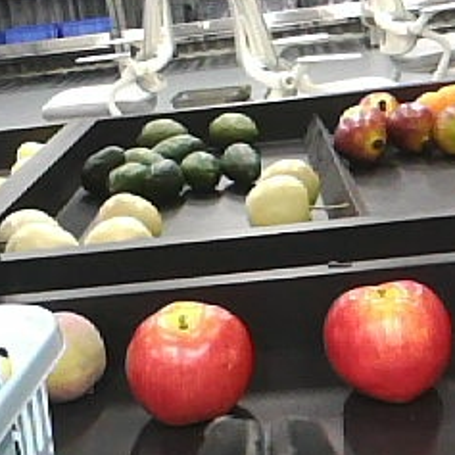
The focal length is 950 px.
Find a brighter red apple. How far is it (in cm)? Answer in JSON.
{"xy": [388, 335], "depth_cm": 69.2}
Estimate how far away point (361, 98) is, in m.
1.558
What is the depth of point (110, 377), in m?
0.829
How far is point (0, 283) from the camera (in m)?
0.931
